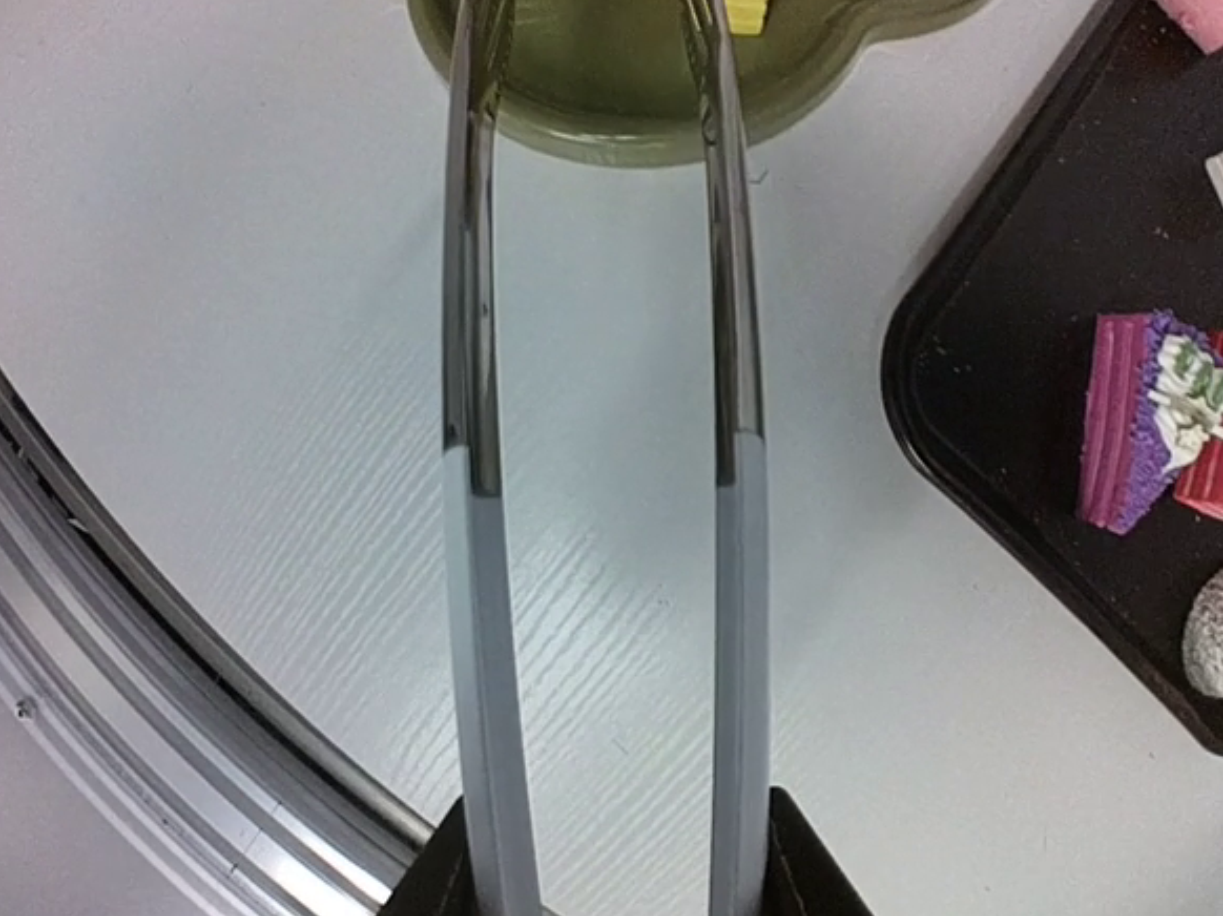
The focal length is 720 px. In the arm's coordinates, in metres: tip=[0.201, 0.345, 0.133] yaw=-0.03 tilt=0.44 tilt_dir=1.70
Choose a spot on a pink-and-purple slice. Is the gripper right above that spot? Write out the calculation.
Pink-and-purple slice: at (1127, 456)
Going straight down, the gripper lands at: (655, 608)
Gap right in the image ~ 0.152 m
Gap up in the image ~ 0.048 m
Image right, in the arm's axes = (cos(yaw), sin(yaw)) = (cos(-0.03), sin(-0.03)) = (1.000, -0.030)
Image up, in the arm's axes = (-sin(yaw), cos(yaw)) = (0.030, 1.000)
Move = gap right * image right + gap up * image up = 0.152 * (1.000, -0.030) + 0.048 * (0.030, 1.000) = (0.153, 0.043) m
Target = tip + move = (0.201, 0.345) + (0.153, 0.043) = (0.354, 0.388) m
Length of the move = sqrt(0.153**2 + 0.043**2) = 0.159 m
Lined up (within 0.02 m)? 0.159 >= 0.02, so no
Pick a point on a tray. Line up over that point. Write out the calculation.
Tray: at (1097, 221)
Going straight down, the gripper lands at: (655, 608)
Gap right in the image ~ 0.162 m
Gap up in the image ~ 0.131 m
Image right, in the arm's axes = (cos(yaw), sin(yaw)) = (cos(-0.03), sin(-0.03)) = (1.000, -0.030)
Image up, in the arm's axes = (-sin(yaw), cos(yaw)) = (0.030, 1.000)
Move = gap right * image right + gap up * image up = 0.162 * (1.000, -0.030) + 0.131 * (0.030, 1.000) = (0.166, 0.126) m
Target = tip + move = (0.201, 0.345) + (0.166, 0.126) = (0.367, 0.471) m
Length of the move = sqrt(0.166**2 + 0.126**2) = 0.208 m
Lined up before the move (within 0.02 m)? 0.208 >= 0.02, so no
